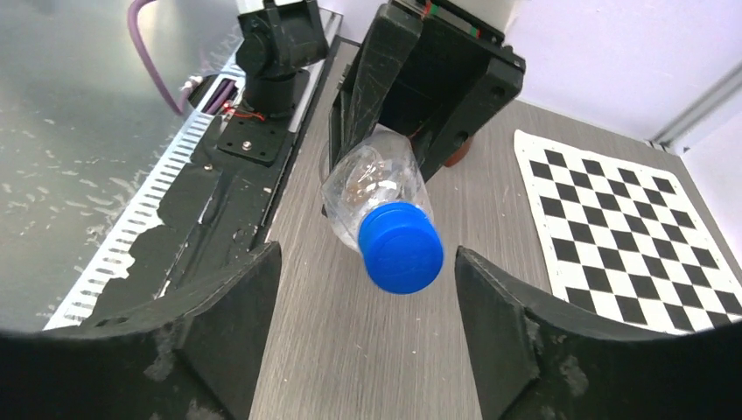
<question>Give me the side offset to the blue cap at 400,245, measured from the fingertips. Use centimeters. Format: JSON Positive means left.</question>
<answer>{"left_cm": -1.3}</answer>
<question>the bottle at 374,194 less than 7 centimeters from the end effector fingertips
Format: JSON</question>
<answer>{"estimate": true}</answer>
